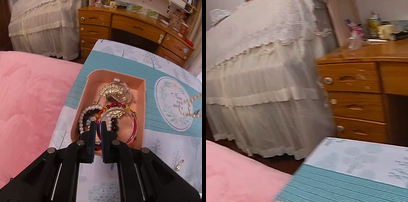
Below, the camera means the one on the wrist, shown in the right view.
What's the distance from my viewpoint to the spot at (x=399, y=73)? Give it in cm.
90 cm.
distance camera the spot at (x=228, y=135)
Give it in cm.
219 cm.
Compute the depth of the spot at (x=353, y=199) in camera coordinates. Give it in cm.
37 cm.
What's the range from the camera to the spot at (x=371, y=165)? Give it in cm.
44 cm.
Less than 60 cm from the camera: is that where the spot at (x=374, y=3) is? Answer yes or no.
No.
